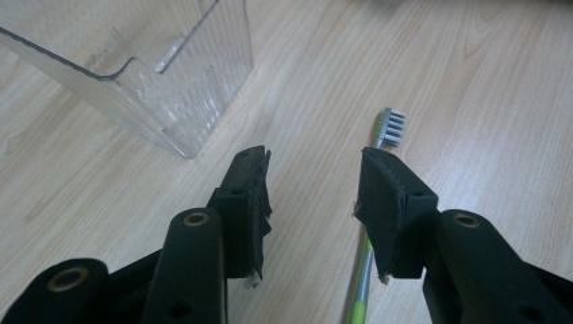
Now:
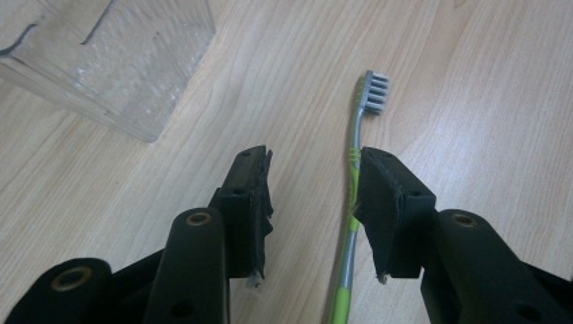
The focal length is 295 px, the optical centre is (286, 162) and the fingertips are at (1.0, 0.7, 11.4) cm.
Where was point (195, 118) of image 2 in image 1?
[231, 140]
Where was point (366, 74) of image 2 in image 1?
[385, 111]
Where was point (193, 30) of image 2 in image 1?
[237, 65]
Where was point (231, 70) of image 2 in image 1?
[265, 101]
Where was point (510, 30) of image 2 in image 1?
[514, 79]
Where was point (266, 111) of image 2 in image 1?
[295, 137]
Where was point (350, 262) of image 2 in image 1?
[366, 279]
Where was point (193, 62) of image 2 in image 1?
[233, 92]
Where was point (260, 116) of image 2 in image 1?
[289, 142]
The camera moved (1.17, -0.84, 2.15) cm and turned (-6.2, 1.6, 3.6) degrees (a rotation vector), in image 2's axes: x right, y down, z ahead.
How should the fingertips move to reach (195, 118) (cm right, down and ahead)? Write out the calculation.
Same point in image 1: (231, 140)
Lens distortion: small
Corrected for the turn = (231, 140) rotated by (6.2, -1.6, -3.6) degrees = (219, 111)
Parallax in x = 219 - 195 = 24 px
Pixels from centre = 219 - 286 = -67 px
Depth = (focal length * move right - pixels from centre * move ahead) / parallax = (295 * 1.17 - (-67) * 2.15) / 24 = (345.15 - (-144.05)) / 24 = 489.2 / 24 = 20.4 cm
Right of the camera = (x - centre x) * depth / focal length = (195 - 286) * 20.4 / 295 = -6.3 cm
Down from the camera = (y - centre y) * depth / focal length = (118 - 162) * 20.4 / 295 = -3.0 cm
From the fingertips = (right, down, depth) - fingertips = (-6.3, -3.0, 20.4) - (1.0, 0.7, 11.4) = (-7.3, -3.7, 9.0) cm
Would closing now pinch that exact spot? no
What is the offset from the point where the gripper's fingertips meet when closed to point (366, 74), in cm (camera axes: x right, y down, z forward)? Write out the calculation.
Same point in image 1: (385, 111)
Lens distortion: small
Corrected for the turn = (385, 111) rotated by (6.2, -1.6, -3.6) degrees = (374, 72)
Parallax in x = 374 - 366 = 8 px, too small to triangulate
Depth by eye: about 19.1 cm
Right of the camera = (x - centre x) * depth / focal length = (366 - 286) * 19.1 / 295 = 5.2 cm
Down from the camera = (y - centre y) * depth / focal length = (74 - 162) * 19.1 / 295 = -5.7 cm
From the fingertips = (right, down, depth) - fingertips = (5.2, -5.7, 19.1) - (1.0, 0.7, 11.4) = (4.2, -6.4, 7.7) cm
Would closing now pinch that exact spot? no
